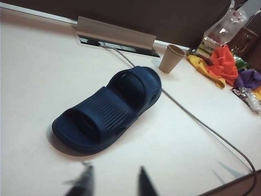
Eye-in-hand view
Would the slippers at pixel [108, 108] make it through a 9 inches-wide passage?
yes
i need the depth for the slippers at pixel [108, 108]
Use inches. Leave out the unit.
15.3
